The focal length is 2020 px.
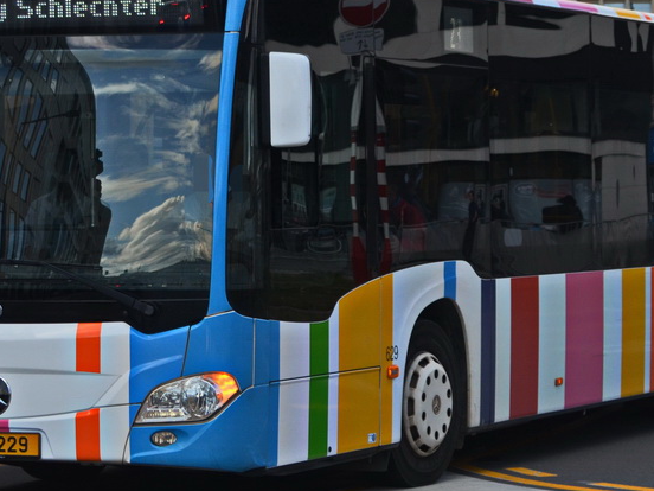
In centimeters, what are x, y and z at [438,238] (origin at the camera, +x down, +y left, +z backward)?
(-4, -63, -1135)

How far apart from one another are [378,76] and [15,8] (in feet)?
6.70

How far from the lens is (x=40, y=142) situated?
9544mm

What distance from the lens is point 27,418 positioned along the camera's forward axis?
9.55 m

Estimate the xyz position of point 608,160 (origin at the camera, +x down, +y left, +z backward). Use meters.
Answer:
(-0.56, -1.87, -13.47)

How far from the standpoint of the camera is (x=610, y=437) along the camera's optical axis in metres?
14.3

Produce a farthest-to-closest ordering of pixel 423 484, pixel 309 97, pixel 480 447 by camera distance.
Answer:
1. pixel 480 447
2. pixel 423 484
3. pixel 309 97

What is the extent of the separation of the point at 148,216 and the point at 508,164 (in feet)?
11.1

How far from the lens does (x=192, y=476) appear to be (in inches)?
461

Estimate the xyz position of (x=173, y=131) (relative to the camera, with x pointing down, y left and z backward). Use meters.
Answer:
(-0.54, 0.72, -9.48)

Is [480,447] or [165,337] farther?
[480,447]

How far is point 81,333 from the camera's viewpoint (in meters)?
9.44

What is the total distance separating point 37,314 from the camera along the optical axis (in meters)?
9.52

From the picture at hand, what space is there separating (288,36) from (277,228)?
976mm

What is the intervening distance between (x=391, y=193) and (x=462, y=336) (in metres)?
1.23

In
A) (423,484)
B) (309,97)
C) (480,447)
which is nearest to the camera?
(309,97)

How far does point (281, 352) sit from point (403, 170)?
1.61m

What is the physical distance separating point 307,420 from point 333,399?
0.88 ft

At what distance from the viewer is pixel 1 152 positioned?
9.60 meters

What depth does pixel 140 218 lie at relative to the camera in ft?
31.0

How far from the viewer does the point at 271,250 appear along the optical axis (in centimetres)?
968

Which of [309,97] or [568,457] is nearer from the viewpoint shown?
[309,97]
